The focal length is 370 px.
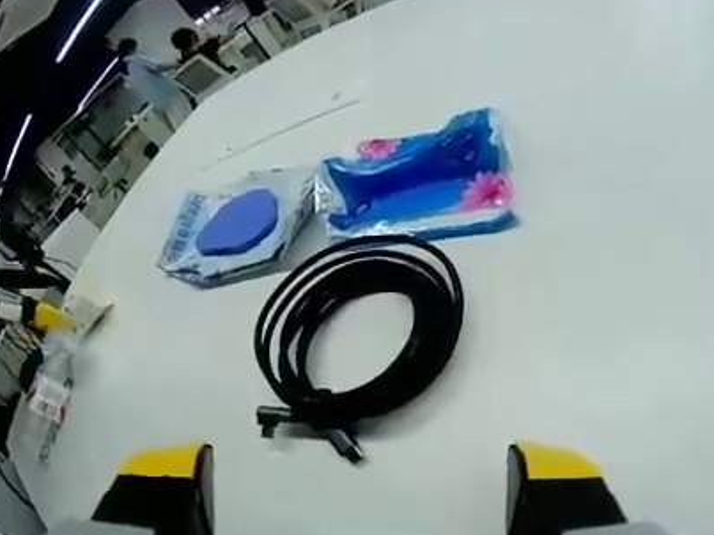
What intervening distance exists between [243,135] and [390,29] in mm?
330

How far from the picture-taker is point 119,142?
160.61 inches

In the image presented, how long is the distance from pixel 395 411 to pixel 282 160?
32.6cm

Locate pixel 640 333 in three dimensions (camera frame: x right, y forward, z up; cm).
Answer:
(12.4, 12.6, -2.8)

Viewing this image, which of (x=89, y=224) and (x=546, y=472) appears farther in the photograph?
(x=89, y=224)

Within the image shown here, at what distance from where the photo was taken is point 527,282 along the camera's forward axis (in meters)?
0.173

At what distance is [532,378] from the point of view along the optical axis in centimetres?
14.3

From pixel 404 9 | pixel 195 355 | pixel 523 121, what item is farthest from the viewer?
pixel 404 9

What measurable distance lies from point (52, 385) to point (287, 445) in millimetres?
383

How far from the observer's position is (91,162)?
13.292ft

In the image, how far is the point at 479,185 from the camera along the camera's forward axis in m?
0.221

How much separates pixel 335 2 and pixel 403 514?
2976mm

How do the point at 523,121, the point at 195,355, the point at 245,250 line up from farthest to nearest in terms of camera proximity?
1. the point at 245,250
2. the point at 195,355
3. the point at 523,121

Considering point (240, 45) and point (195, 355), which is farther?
point (240, 45)

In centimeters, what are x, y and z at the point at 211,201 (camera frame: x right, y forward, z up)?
(-16.6, 40.0, 7.7)

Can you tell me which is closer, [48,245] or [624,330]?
[624,330]

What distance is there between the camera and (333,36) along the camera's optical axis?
756 mm

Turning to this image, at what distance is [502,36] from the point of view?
36.2cm

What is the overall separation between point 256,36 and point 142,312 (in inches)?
148.13

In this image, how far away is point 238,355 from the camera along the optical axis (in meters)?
0.245

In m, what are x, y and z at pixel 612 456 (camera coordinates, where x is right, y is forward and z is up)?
(0.099, 0.105, -0.072)

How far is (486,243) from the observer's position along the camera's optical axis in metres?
0.200

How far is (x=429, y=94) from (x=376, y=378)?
291 mm
